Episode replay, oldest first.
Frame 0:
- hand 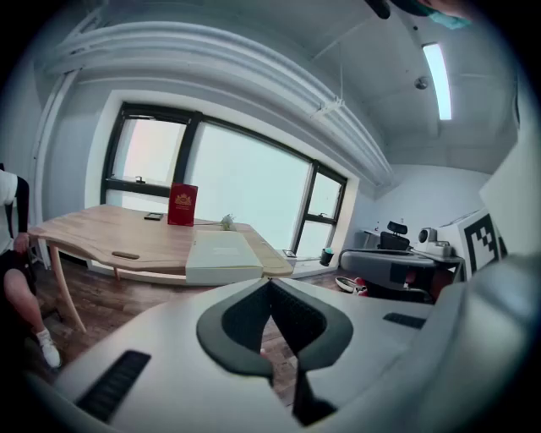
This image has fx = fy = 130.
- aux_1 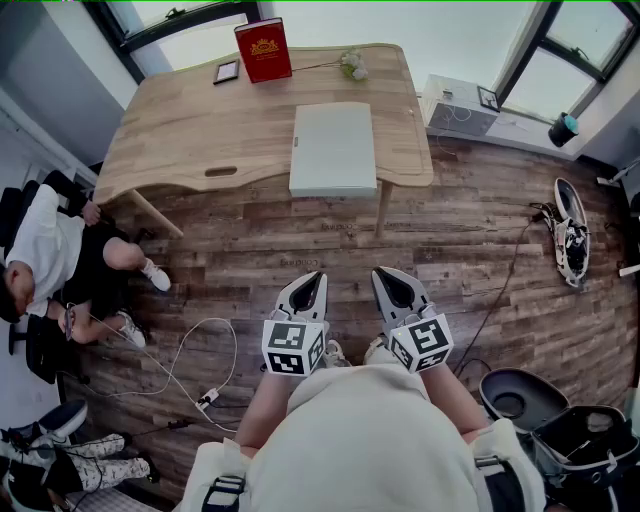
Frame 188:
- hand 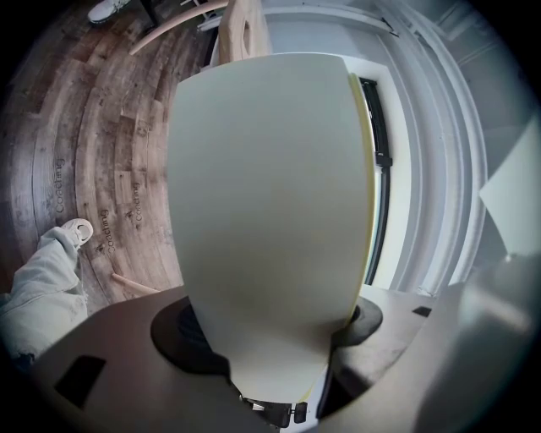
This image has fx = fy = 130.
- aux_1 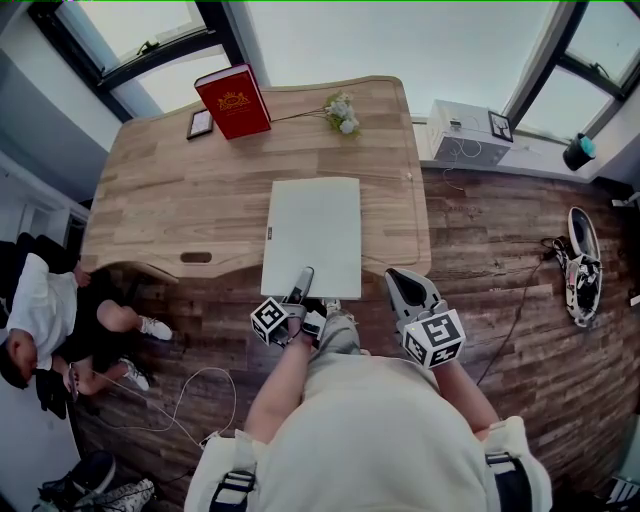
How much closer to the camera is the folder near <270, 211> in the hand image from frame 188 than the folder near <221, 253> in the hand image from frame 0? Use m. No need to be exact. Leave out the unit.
0.4

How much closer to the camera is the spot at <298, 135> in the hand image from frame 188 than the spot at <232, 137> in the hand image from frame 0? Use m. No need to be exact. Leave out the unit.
1.2

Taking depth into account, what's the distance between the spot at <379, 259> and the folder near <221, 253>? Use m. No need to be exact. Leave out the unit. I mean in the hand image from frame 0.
0.4

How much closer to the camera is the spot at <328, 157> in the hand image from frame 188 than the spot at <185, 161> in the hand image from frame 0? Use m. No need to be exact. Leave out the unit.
1.0

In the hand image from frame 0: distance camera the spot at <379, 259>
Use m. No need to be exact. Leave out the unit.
0.1

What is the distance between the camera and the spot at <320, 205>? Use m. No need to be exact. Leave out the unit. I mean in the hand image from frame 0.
2.1

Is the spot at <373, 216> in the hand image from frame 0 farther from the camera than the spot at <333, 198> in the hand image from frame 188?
Yep.

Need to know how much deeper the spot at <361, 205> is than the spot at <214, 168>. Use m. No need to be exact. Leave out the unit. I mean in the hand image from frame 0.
0.9

